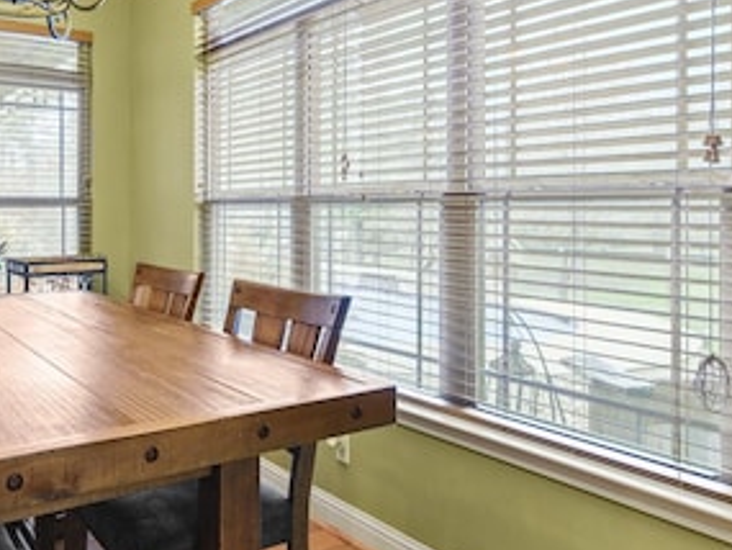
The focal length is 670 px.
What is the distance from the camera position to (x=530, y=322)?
6.97 ft

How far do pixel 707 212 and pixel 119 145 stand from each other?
10.3ft

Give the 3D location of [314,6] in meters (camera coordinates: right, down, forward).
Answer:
(-0.22, -1.08, 2.66)

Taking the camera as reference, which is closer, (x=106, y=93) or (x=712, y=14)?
(x=712, y=14)

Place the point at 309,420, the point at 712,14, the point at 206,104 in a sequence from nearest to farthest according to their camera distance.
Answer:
the point at 309,420 → the point at 712,14 → the point at 206,104

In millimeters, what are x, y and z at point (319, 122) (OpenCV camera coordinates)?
(-208, -624, 2716)

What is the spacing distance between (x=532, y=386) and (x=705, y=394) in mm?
437

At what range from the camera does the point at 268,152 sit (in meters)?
2.97

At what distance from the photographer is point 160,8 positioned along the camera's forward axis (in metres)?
3.56

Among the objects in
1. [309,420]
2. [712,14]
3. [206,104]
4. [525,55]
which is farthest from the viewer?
[206,104]

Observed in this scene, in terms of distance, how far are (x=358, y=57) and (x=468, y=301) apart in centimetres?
99

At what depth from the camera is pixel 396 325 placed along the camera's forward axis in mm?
2492

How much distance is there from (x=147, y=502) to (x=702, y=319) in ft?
4.40

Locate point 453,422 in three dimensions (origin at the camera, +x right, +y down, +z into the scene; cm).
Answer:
(23, 45, 224)

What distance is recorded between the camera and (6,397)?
3.91 feet

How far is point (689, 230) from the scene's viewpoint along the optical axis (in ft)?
5.97

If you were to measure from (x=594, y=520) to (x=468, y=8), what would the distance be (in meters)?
1.48

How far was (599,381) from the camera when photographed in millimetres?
2006

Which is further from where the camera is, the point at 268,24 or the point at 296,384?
the point at 268,24

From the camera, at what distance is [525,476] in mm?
2102

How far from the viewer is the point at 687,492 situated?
182 centimetres

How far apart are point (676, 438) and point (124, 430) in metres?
1.38

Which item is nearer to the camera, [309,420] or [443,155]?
[309,420]
